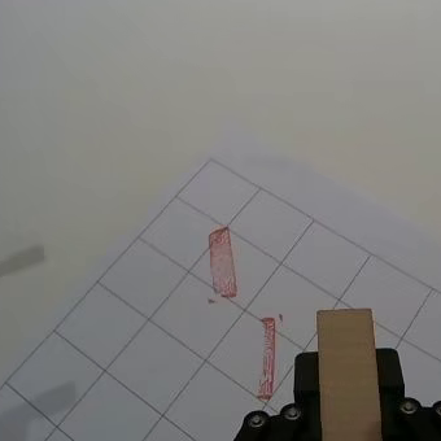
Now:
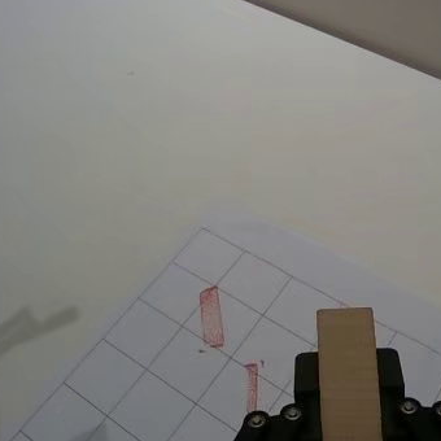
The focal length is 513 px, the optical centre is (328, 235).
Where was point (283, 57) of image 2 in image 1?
out of view
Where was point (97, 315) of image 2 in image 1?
[91, 256]
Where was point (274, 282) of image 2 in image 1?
[294, 225]
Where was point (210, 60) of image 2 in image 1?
out of view
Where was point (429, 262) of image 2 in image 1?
out of view
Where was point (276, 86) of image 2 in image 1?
out of view
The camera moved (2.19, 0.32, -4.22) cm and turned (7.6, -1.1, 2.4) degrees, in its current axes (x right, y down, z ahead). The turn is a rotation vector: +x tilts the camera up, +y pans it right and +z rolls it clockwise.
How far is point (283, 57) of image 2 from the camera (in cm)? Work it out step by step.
Match in image 1: out of view, so can't triangulate
Depth ~ 45.2 cm
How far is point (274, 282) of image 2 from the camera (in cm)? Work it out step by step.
Match in image 1: (294, 225)
Lens distortion: small
With the camera's turn undone = (294, 225) rotated by (-7.6, 1.1, -2.4) degrees = (305, 294)
Disparity in x = 305 - 274 = 31 px
Pixels from centre = 305 - 328 = -23 px
Depth = (focal length * move right - pixels from centre * move ahead) / disparity = (513 * 2.19 - (-23) * (-4.22)) / 31 = (1123.47 - 97.06) / 31 = 1026.41 / 31 = 33.1 cm
